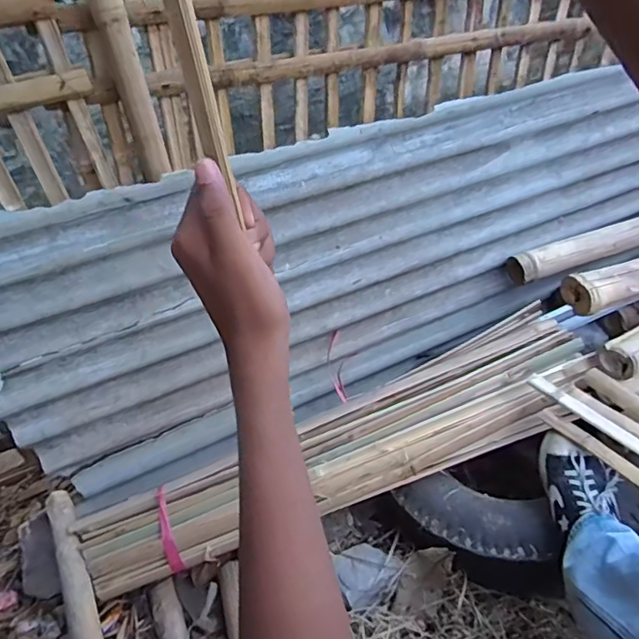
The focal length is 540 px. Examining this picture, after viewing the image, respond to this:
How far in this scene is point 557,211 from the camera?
1258mm

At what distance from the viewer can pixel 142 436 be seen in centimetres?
107.5

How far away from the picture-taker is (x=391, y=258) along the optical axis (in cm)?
113.5

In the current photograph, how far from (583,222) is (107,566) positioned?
1.260 metres

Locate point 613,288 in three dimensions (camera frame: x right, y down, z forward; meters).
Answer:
(0.561, -0.060, 1.025)

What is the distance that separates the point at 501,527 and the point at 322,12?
1.005 metres

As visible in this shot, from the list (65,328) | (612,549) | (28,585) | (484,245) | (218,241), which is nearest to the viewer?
(218,241)

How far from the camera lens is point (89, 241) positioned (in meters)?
0.892

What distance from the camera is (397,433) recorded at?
3.224 ft

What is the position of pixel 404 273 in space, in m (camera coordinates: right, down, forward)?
(0.185, -0.099, 1.165)

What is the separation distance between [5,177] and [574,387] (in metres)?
1.058

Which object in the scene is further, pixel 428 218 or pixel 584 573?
pixel 428 218

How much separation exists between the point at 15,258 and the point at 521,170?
1.017m

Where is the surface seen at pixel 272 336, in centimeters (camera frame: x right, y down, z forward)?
(-2.9, 1.0, 32.9)

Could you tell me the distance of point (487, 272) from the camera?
1.244m

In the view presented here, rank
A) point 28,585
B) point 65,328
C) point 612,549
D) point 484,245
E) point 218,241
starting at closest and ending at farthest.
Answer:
point 218,241
point 612,549
point 65,328
point 28,585
point 484,245

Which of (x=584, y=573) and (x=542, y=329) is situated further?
(x=542, y=329)

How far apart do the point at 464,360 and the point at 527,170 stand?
0.474 m

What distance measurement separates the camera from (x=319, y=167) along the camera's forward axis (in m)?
0.985

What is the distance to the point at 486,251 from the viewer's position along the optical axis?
4.036 feet

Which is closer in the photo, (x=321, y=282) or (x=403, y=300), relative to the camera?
(x=321, y=282)

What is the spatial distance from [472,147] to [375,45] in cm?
29.4

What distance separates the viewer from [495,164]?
3.786 ft
